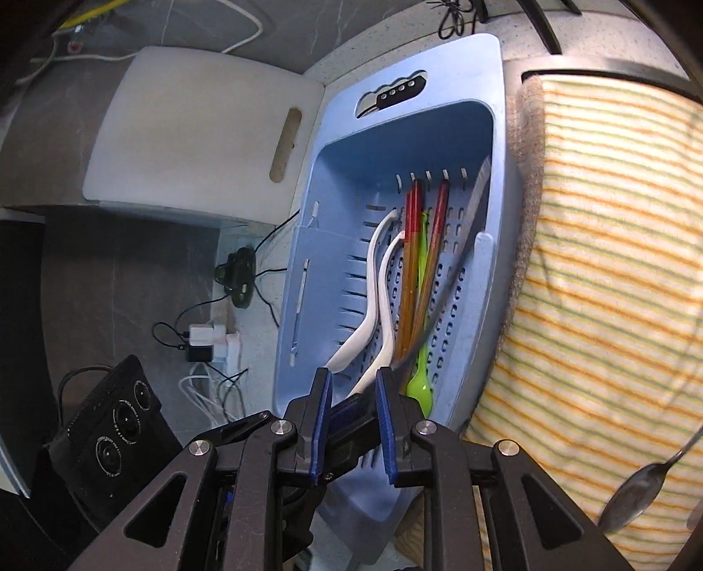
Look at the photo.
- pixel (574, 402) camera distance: 10.4 cm
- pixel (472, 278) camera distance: 10.6 cm
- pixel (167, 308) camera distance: 55.6 cm
